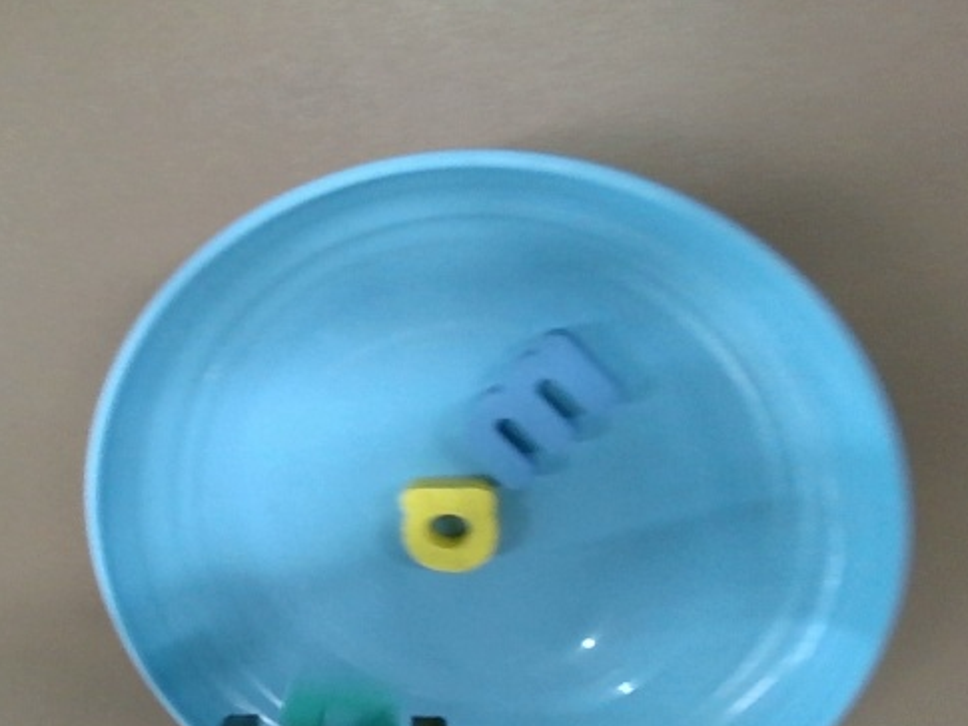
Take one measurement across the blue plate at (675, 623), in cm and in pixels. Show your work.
Physical size ≈ 19.0 cm
Opposite edges: (94, 427), (907, 553)
Size in the image = √((907 − 94)² + (553 − 427)²) = 823 px
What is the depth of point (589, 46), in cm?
16.5
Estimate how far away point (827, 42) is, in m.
0.158
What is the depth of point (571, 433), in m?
0.185
